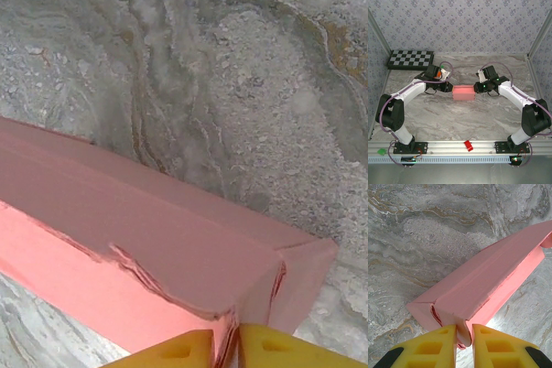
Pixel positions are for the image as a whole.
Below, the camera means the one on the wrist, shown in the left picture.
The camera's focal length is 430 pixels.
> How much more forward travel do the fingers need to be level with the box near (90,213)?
1.3 inches
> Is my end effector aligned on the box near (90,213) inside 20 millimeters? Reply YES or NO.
NO
